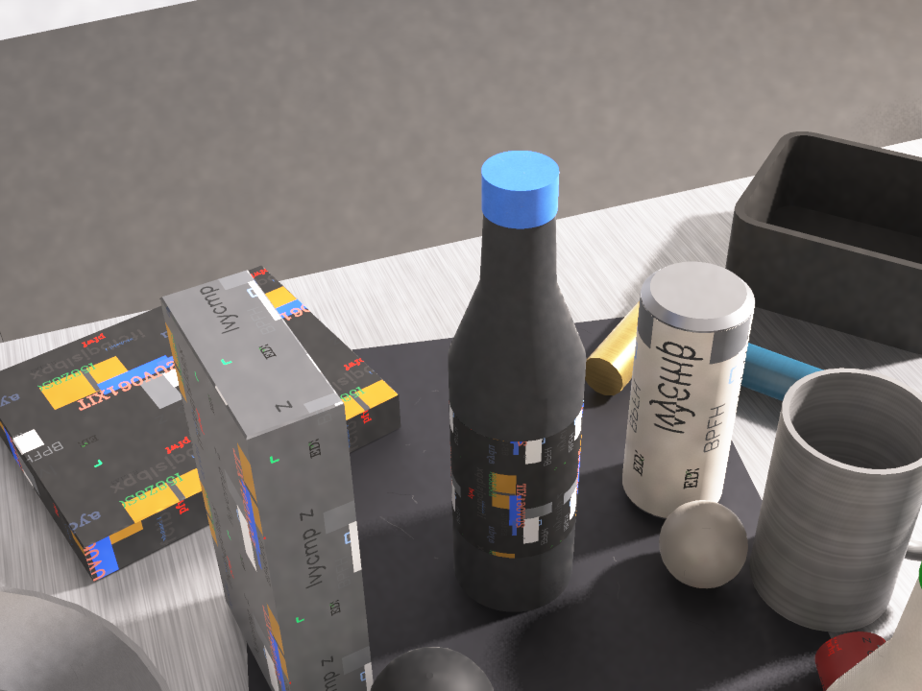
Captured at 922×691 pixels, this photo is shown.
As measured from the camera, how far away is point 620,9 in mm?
3223

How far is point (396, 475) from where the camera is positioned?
66.1cm

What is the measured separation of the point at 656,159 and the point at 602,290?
1892mm

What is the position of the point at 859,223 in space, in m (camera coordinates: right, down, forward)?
(0.278, -0.085, 0.841)

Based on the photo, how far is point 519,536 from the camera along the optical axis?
1.814 feet

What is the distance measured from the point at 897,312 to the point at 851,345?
0.034 metres

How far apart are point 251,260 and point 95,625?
72.98 inches

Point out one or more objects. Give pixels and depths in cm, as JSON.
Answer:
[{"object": "ball", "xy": [703, 544], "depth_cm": 57.0}, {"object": "bottle", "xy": [516, 399], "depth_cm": 50.0}]

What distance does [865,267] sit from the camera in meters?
0.719

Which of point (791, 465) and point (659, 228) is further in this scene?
point (659, 228)

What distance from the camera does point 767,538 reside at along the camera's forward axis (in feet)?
1.875

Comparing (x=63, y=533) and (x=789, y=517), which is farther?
(x=63, y=533)

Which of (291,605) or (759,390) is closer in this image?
(291,605)

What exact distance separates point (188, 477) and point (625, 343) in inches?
10.24

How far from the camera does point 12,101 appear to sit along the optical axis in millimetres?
2872

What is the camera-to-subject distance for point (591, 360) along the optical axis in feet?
2.295

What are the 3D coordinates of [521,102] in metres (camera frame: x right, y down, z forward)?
(0.141, -0.571, 2.829)

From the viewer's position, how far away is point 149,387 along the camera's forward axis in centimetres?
68.0
